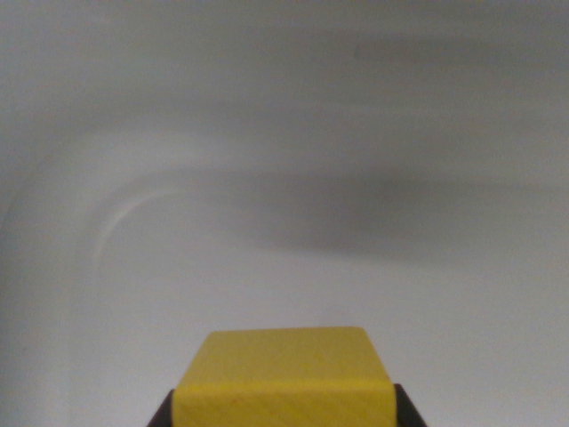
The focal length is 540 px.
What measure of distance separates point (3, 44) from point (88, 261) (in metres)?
0.098

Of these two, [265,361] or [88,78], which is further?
[88,78]

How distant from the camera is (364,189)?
9.31 inches

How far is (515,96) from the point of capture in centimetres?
23.3

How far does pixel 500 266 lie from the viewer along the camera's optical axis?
0.781ft

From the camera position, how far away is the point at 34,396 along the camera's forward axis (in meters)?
0.242

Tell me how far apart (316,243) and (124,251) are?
3.31 inches

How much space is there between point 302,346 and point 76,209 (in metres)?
0.146

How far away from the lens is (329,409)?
109mm

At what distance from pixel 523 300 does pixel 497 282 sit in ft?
0.045

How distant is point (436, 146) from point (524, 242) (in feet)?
0.186

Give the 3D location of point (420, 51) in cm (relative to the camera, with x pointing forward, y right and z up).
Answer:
(23.2, 5.6, 7.2)

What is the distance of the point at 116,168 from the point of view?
23.6 cm

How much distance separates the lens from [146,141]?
0.236 metres

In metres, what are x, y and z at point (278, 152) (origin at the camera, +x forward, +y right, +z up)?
(0.236, -0.004, 0.029)

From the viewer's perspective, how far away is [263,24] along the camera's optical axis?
0.761 ft

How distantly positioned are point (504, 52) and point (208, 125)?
130mm

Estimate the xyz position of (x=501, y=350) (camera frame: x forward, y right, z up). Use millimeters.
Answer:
(240, 94, -58)

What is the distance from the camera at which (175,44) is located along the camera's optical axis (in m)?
0.232

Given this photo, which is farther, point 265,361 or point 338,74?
point 338,74

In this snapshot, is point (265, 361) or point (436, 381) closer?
point (265, 361)
